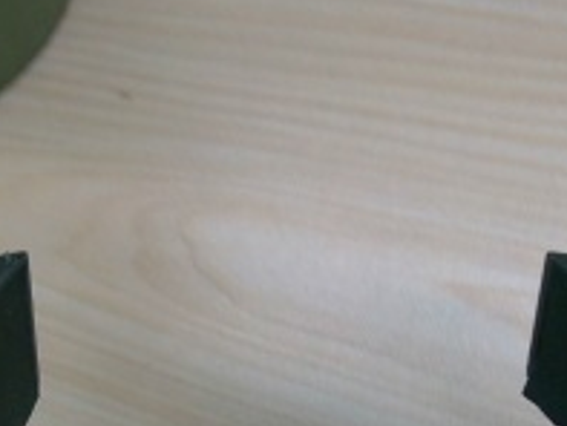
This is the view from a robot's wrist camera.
With the spot at [395, 295] as zero, what's the depth of the spot at [415, 47]? Reply in plain English.
The spot at [415, 47] sits deeper in the scene than the spot at [395, 295], by 4.8 centimetres.
Could you work out the distance between the spot at [237, 41] and the spot at [274, 133]? Reply in plain English.
Measured in 3D, the distance from the spot at [237, 41] to the spot at [274, 133] is 4.3 centimetres.
For this image, determine the depth of the spot at [274, 133]. Reply in plain English.
The estimated depth of the spot at [274, 133] from the camera is 18.5 centimetres.
Distance to the spot at [41, 27] exceeds distance to the spot at [234, 205] by how much? Reply in plain English.
Along the optical axis, the spot at [41, 27] lies beyond the spot at [234, 205] by 3.4 centimetres.
Report the depth value at the spot at [107, 105]. Reply in plain English.
As far as I can tell, the spot at [107, 105] is 19.5 centimetres from the camera.
